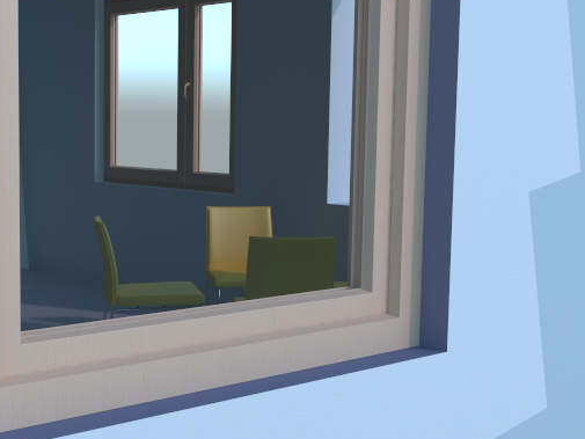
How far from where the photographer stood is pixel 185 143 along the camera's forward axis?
649cm

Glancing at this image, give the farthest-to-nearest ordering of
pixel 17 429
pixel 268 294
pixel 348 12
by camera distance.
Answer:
pixel 348 12, pixel 268 294, pixel 17 429

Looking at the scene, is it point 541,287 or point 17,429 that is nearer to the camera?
point 17,429

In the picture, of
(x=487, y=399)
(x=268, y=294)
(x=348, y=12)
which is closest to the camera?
(x=487, y=399)

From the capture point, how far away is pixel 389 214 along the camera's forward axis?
1.95 meters

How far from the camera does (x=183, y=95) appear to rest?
6.40 m

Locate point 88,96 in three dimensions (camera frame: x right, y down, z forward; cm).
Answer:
(-143, -86, 714)

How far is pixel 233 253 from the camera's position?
539cm

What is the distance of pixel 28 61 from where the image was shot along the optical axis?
25.3 feet

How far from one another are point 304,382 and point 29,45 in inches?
256

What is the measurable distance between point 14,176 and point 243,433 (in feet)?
1.78

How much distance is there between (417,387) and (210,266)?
3.52 metres

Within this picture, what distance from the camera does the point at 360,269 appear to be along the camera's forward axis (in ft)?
6.39

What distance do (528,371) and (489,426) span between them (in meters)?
0.16

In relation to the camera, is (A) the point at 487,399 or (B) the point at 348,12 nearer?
(A) the point at 487,399

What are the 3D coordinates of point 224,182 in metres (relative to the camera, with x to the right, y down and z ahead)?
(-0.42, -0.23, 6.24)

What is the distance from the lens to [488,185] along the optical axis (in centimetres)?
200

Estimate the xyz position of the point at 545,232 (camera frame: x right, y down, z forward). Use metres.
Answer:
(0.52, 0.03, 2.16)

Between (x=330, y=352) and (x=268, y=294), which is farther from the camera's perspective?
(x=268, y=294)

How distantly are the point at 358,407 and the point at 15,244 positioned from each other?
70 centimetres

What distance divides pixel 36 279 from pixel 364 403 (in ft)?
19.1

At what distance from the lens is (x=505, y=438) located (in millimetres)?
2117

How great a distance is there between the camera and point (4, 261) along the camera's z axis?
138 cm
